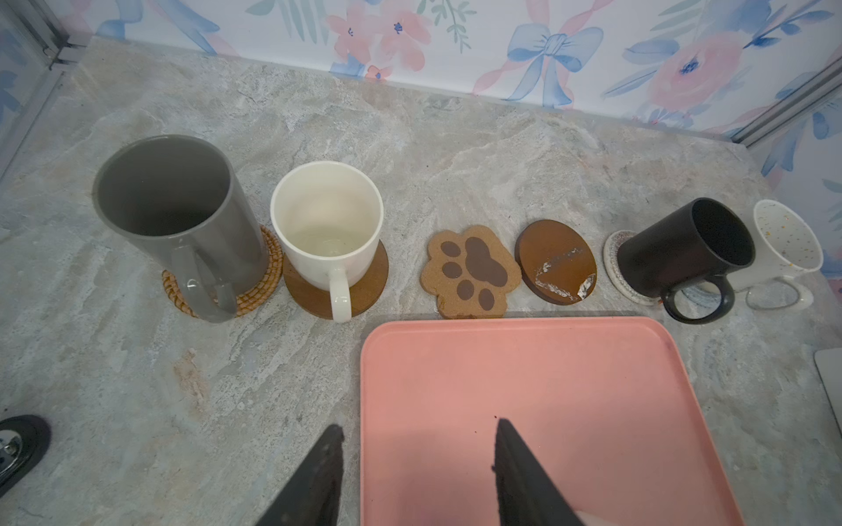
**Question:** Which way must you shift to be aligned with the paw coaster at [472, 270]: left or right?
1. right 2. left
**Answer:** 1

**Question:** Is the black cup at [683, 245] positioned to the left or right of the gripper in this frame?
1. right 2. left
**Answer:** 1

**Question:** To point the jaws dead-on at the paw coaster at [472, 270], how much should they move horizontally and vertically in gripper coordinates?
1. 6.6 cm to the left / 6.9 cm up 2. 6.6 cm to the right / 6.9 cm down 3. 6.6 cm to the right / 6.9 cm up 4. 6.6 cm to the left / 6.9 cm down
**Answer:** 2

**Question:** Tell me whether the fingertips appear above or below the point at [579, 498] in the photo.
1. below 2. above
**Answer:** 2

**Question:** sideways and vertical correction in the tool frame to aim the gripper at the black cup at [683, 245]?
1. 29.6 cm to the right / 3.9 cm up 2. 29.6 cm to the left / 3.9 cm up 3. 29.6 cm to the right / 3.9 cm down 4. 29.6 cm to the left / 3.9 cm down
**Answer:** 3

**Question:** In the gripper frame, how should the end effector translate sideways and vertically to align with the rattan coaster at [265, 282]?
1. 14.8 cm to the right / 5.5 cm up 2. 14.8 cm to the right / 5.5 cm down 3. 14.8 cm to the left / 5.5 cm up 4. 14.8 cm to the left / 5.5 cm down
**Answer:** 4

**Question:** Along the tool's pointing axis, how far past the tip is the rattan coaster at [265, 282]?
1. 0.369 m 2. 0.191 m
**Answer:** 2

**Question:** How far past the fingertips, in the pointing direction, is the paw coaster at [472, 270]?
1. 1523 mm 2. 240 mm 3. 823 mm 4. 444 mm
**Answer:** 2

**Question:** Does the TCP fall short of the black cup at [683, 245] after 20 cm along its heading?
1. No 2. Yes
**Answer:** 2

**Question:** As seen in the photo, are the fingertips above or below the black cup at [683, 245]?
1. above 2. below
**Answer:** 2

